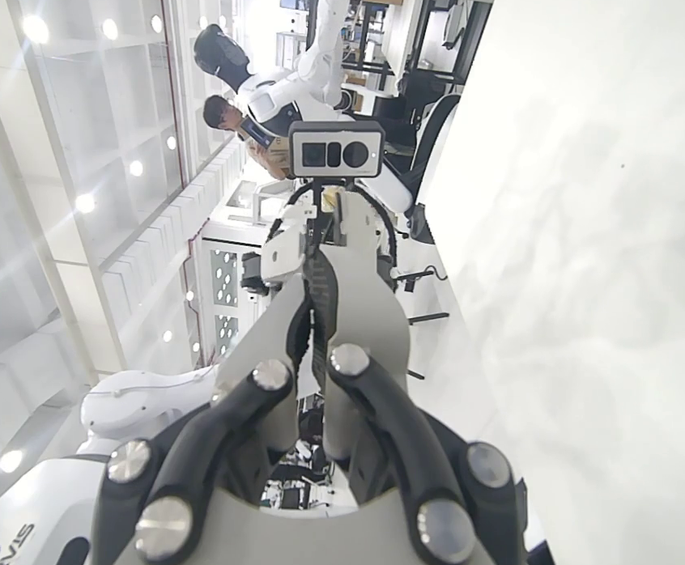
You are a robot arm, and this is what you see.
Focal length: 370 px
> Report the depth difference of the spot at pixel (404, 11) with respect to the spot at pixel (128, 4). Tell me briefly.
-2.49 m, approximately.
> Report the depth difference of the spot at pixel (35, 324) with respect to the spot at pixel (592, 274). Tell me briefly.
3.48 m, approximately.
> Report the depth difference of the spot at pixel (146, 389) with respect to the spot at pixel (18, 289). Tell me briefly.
-2.93 m, approximately.
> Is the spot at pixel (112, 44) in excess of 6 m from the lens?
No
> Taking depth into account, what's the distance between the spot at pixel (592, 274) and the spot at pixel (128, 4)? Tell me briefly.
~5.30 m
